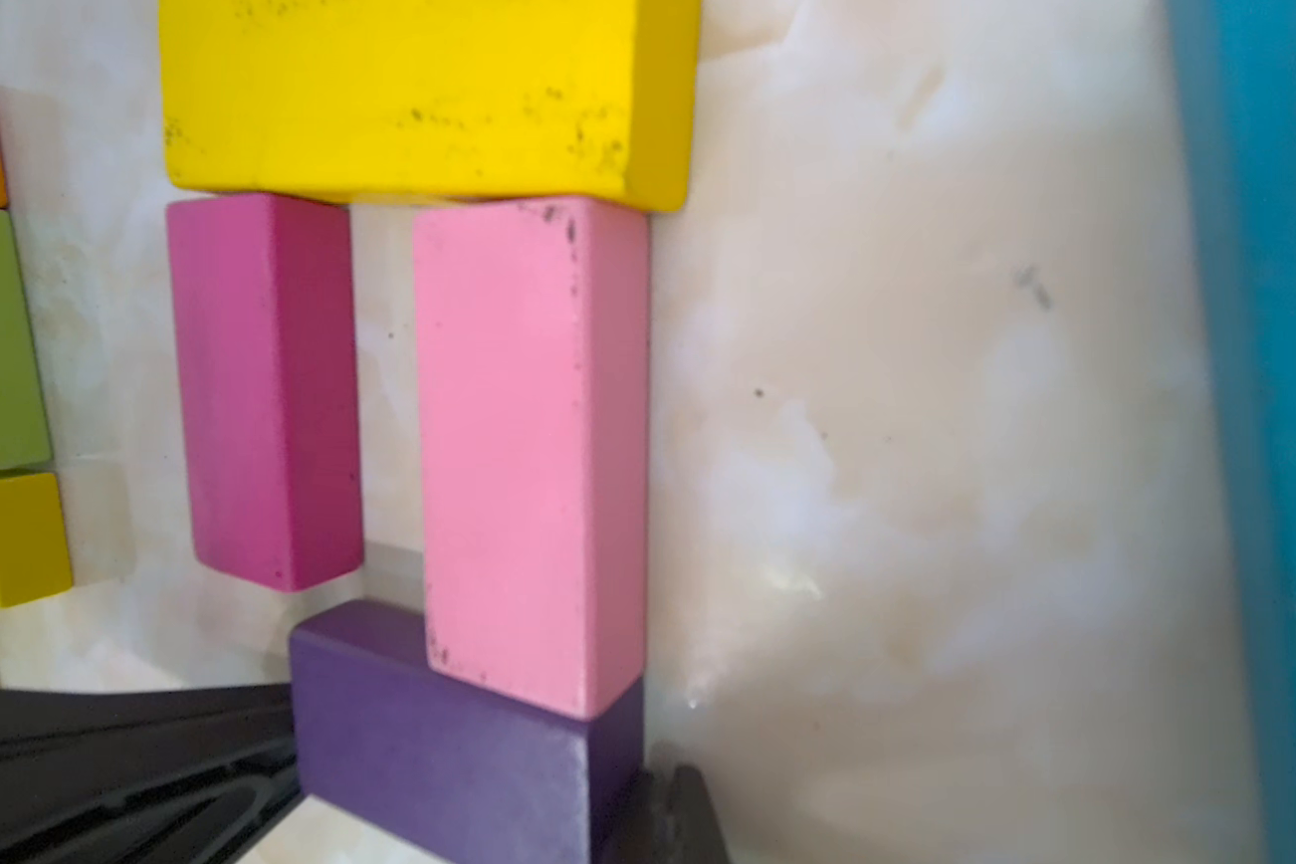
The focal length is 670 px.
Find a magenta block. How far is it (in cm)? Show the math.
Position in the image: (257, 250)
Edge pixels: (181, 399), (355, 385)
Size in the image = sqrt((355 - 181)^2 + (399 - 385)^2) = 175 px
Real size ≈ 3.0 cm
Distance = focal length * real size / size in the image = 670 * 3.0 / 175 = 11.5 cm
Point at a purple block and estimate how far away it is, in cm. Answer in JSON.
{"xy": [496, 780], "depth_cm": 8.9}
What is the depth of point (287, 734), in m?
0.11
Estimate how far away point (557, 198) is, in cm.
7.9
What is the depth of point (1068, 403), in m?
0.07
